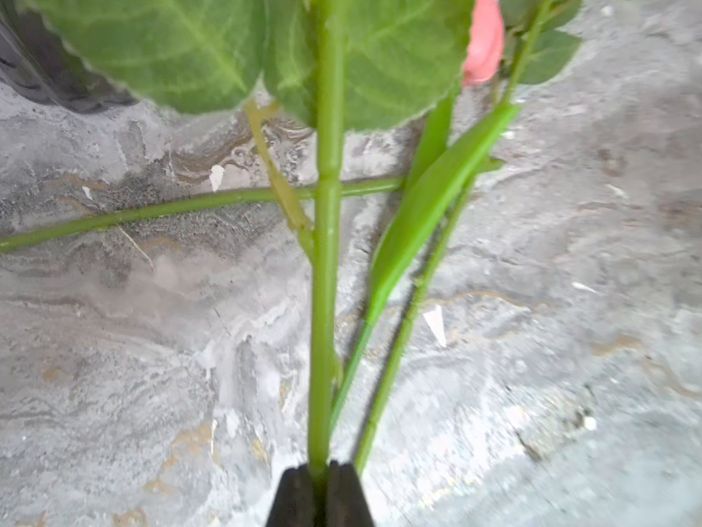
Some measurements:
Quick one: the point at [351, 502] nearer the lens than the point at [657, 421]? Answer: yes
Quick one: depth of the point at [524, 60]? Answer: 22.7 cm
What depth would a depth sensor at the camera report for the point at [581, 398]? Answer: 24.0 cm
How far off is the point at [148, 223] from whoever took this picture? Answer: 20.3 cm
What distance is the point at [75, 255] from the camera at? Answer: 19.7 cm
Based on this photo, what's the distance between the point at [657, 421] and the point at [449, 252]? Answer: 13.9 cm
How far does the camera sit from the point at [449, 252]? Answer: 23.0 cm
